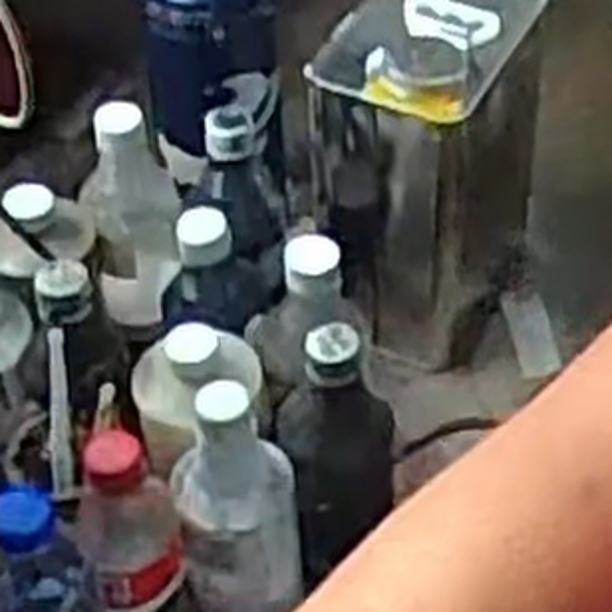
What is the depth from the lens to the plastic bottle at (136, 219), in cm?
101.7
